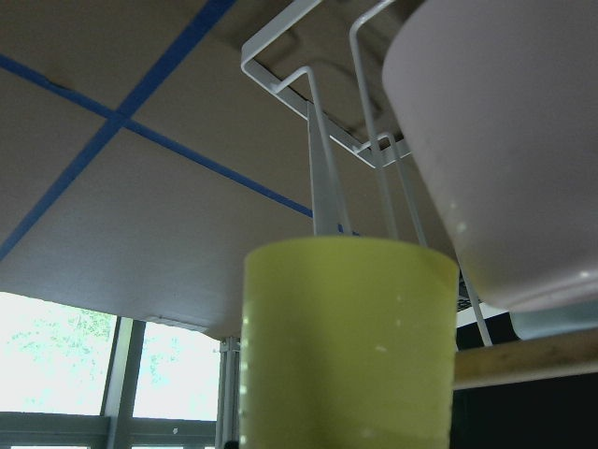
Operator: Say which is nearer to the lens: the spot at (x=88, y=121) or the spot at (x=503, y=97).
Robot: The spot at (x=503, y=97).
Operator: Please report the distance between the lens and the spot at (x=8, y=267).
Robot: 48 centimeters.
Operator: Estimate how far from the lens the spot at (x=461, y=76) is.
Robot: 12 centimeters.
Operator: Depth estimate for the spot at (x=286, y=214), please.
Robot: 39 centimeters.
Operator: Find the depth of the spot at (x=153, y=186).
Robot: 35 centimeters.
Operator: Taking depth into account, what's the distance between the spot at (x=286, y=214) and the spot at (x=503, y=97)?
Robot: 29 centimeters.
